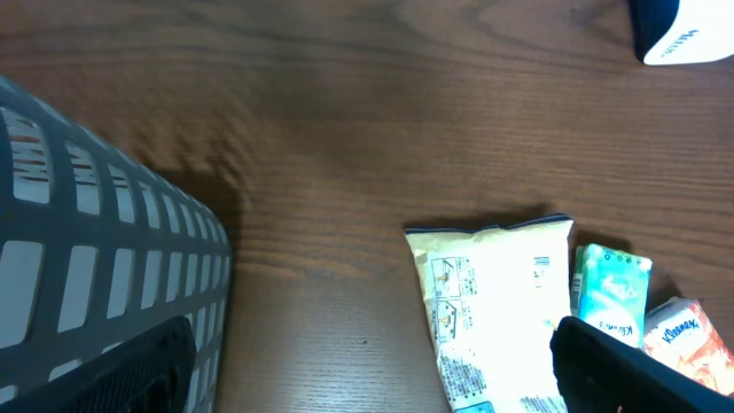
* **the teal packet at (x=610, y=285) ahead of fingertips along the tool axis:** 16.7 centimetres
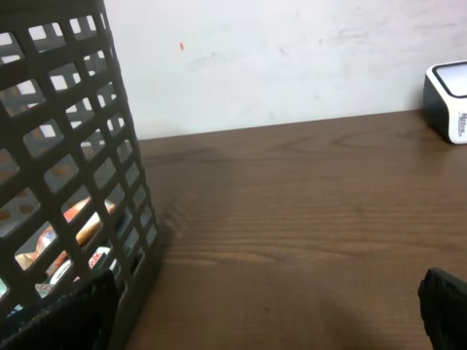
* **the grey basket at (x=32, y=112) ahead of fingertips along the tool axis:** 8.7 centimetres
